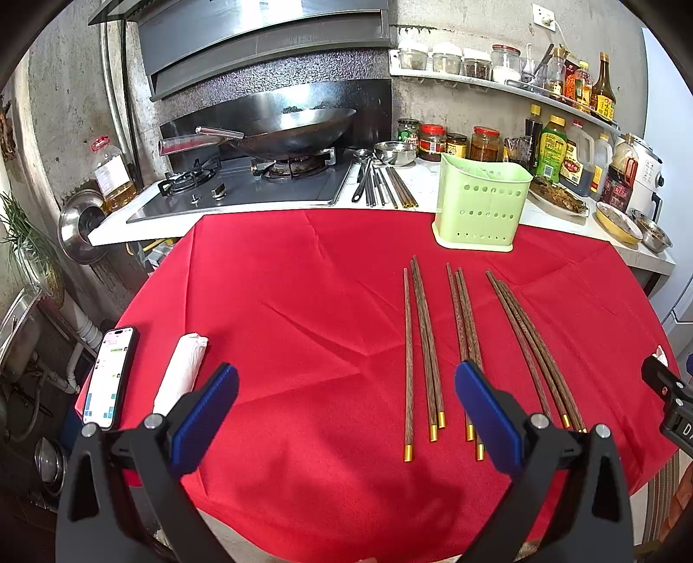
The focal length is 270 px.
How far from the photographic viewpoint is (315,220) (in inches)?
18.88

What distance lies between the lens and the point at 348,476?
0.192 meters

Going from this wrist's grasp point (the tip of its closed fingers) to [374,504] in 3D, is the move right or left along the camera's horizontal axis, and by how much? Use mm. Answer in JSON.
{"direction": "right", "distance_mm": 25}

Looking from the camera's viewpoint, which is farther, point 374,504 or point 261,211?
point 261,211

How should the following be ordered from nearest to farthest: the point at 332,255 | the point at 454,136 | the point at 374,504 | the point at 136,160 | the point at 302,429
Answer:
the point at 374,504, the point at 302,429, the point at 332,255, the point at 454,136, the point at 136,160

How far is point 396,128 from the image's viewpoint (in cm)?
73.9

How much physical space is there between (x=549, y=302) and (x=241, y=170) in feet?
2.866

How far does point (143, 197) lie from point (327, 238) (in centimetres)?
94.6

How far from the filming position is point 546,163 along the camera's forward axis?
62.6 cm

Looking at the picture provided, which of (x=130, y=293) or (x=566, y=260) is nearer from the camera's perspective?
(x=566, y=260)

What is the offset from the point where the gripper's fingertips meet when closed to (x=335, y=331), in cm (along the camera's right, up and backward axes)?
(-1.1, -1.0, -17.5)

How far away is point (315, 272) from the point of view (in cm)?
37.9

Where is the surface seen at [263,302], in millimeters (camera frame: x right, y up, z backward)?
(-110, -14, -345)

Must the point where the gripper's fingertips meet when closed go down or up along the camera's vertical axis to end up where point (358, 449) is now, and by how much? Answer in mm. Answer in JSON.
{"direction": "down", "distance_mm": 106}

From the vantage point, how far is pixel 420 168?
0.684 m

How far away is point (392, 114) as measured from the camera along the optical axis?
2.308 feet

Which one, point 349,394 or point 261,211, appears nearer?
point 349,394

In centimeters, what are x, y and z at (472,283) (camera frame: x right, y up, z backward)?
(17.7, 1.2, -34.4)

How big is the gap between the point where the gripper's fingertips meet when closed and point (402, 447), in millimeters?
139

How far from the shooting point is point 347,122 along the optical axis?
0.565 metres

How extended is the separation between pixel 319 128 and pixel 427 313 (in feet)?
1.506

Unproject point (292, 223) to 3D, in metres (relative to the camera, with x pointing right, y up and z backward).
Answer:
(-0.099, 0.127, -0.480)

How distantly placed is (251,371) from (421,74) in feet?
2.454

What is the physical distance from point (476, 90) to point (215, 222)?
0.841 meters

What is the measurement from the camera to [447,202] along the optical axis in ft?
1.181

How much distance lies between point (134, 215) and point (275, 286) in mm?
718

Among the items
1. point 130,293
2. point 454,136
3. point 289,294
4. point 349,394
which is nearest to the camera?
point 349,394
